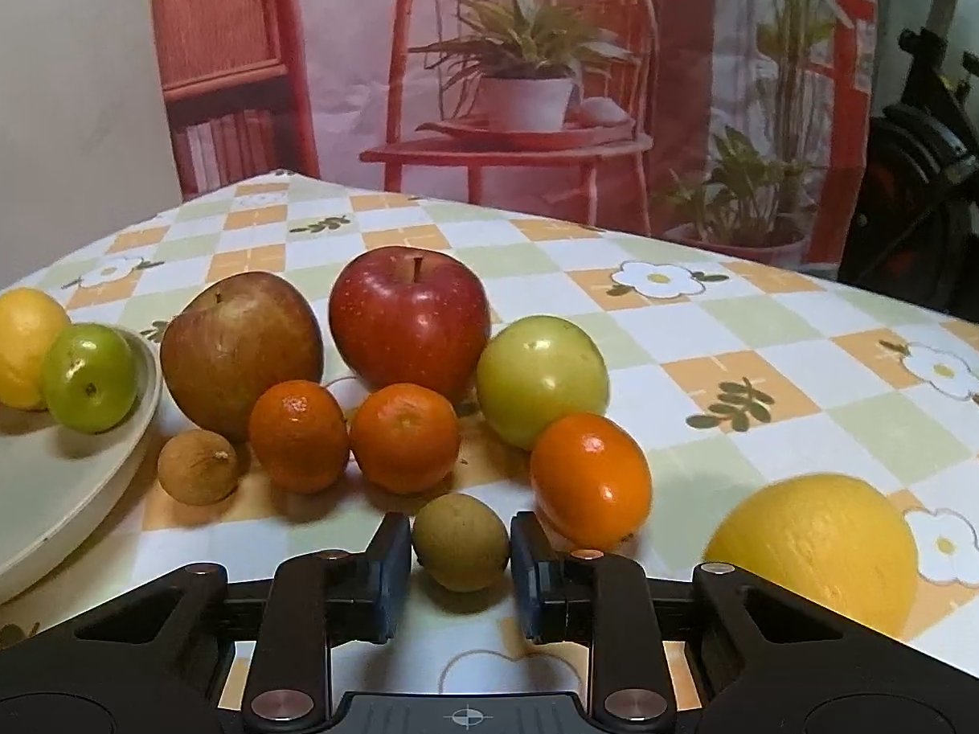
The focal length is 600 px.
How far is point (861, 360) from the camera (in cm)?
27.6
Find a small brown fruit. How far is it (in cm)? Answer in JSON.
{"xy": [199, 470], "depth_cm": 19.7}
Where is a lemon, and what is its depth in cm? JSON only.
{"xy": [829, 539], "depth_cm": 11.4}
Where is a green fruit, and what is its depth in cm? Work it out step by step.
Position in the image: (543, 372)
Edges: (479, 405), (598, 349)
Apparent size = √((598 − 479)² + (405 − 349)²) = 132 px
Physical size ≈ 4.8 cm
Distance = focal length × physical size / apparent size = 600 × 4.8 / 132 = 21.8 cm
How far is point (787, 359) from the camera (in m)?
0.279
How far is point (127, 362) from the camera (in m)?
0.235
